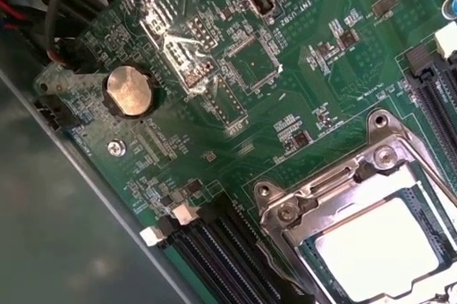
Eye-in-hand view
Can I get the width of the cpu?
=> 42 millimetres.
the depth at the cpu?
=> 149 millimetres.
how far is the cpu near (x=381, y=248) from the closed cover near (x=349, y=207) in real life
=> 23 millimetres.
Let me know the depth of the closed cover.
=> 145 millimetres.
